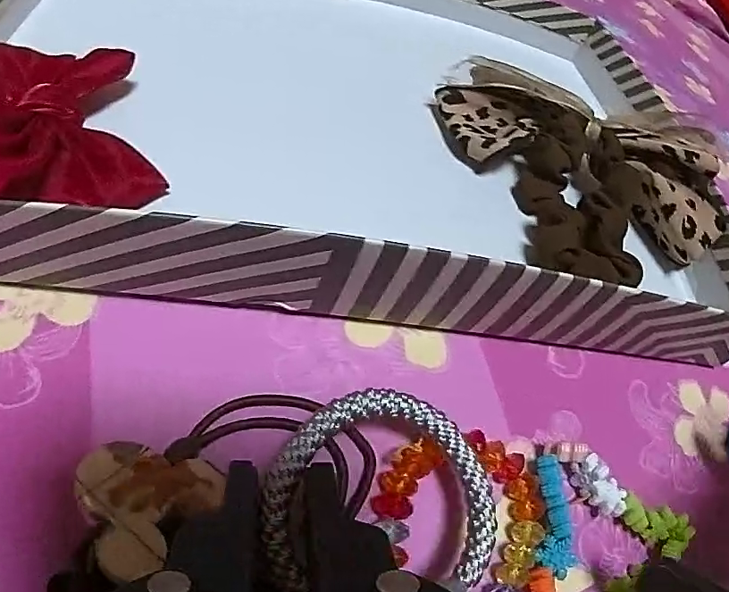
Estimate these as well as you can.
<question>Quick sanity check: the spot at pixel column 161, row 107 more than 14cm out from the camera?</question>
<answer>Yes.</answer>
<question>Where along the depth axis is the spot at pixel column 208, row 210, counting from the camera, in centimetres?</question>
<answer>17.0cm.</answer>
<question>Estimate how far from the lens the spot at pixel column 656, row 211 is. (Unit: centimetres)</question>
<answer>22.1cm.</answer>
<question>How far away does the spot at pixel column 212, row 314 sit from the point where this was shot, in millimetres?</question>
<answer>151mm.</answer>
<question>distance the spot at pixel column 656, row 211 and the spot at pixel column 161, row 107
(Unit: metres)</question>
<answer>0.212m.</answer>
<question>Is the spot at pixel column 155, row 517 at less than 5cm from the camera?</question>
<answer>No.</answer>
